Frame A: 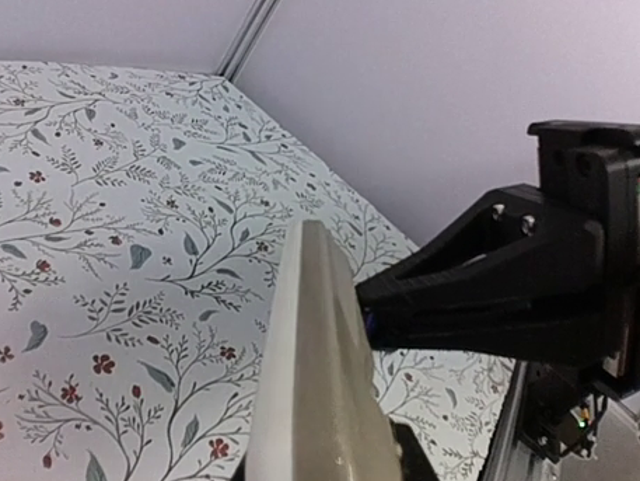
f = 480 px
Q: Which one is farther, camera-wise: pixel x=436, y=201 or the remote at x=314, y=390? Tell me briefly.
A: Pixel x=436, y=201 is further away.
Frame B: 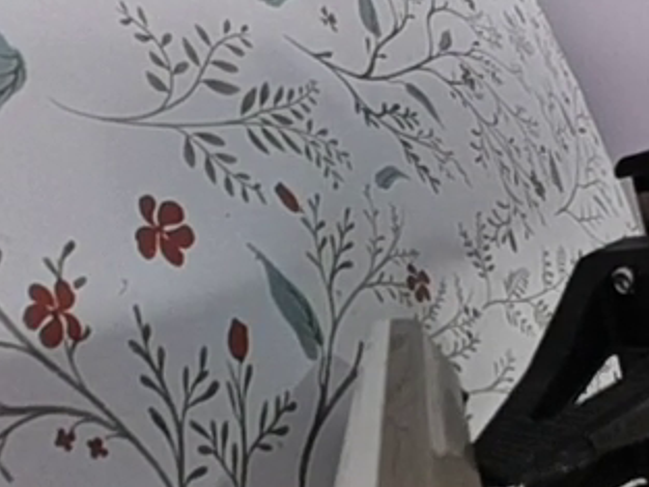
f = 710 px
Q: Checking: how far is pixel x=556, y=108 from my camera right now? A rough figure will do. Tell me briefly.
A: The depth is 50 cm.
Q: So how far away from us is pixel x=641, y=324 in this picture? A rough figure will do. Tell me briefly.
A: 15 cm, roughly.
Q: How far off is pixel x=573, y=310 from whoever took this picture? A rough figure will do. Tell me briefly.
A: 15 cm, roughly.
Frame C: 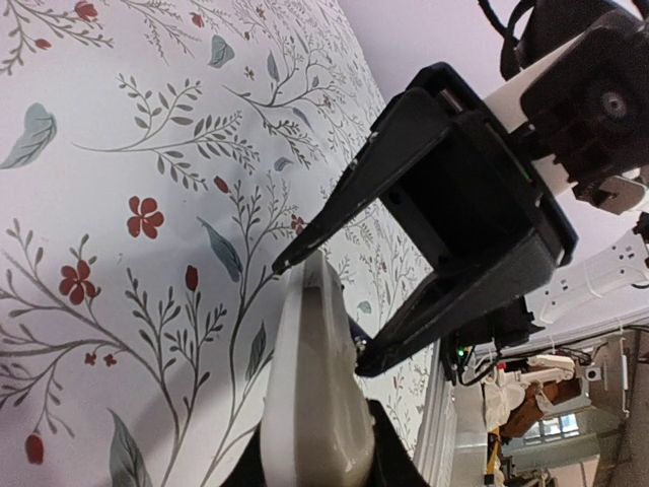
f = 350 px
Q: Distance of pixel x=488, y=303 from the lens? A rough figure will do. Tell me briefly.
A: That's 11 cm.
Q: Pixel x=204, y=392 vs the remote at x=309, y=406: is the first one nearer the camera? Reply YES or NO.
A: NO
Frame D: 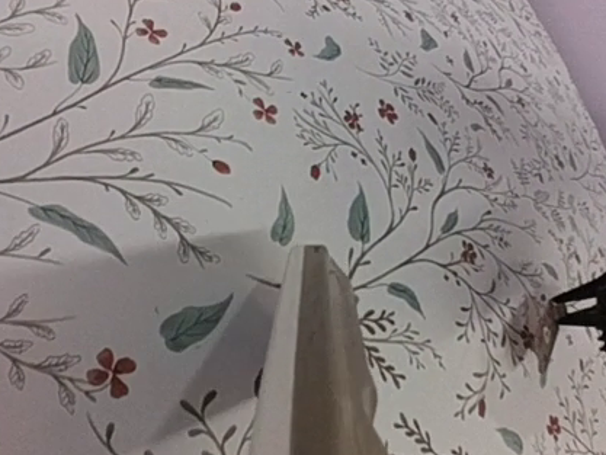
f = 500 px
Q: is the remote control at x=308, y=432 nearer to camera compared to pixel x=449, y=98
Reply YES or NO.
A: YES
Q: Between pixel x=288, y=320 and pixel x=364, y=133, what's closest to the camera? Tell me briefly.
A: Pixel x=288, y=320, by the look of it.
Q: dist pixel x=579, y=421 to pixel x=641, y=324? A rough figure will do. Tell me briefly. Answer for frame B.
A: It comes to 5 cm.
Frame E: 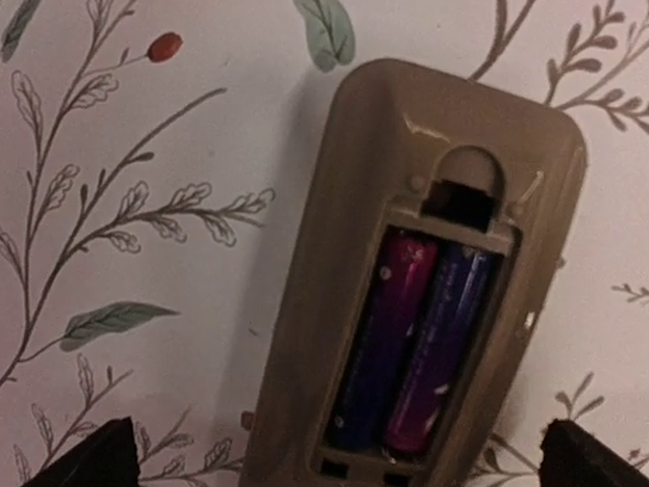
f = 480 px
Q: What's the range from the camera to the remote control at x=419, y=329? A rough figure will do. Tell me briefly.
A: I'd estimate 8 cm.
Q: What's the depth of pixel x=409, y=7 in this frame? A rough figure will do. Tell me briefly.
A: Approximately 9 cm.
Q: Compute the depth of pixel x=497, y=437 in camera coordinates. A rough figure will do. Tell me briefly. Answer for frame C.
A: 103 cm from the camera.
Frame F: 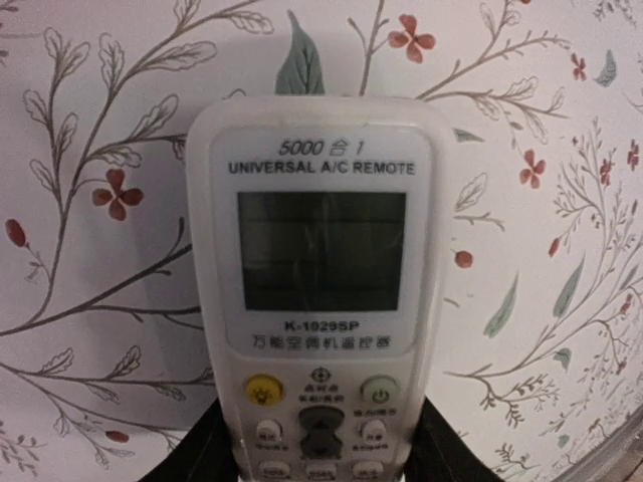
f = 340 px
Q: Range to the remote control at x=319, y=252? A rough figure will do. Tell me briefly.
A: About 6 cm from the camera.
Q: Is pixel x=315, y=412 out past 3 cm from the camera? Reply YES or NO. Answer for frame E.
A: YES
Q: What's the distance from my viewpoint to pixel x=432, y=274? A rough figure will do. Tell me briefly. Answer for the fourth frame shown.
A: 25 cm, roughly.
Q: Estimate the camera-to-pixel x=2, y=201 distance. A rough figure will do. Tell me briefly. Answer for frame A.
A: Depth: 34 cm.
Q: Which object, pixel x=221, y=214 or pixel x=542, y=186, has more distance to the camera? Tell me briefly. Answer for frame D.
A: It would be pixel x=542, y=186.
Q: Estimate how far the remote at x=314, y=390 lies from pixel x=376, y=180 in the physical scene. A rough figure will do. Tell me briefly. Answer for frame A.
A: ~76 cm
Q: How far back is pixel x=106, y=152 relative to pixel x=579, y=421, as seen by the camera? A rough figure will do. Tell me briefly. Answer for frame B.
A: It's 3 cm farther away.
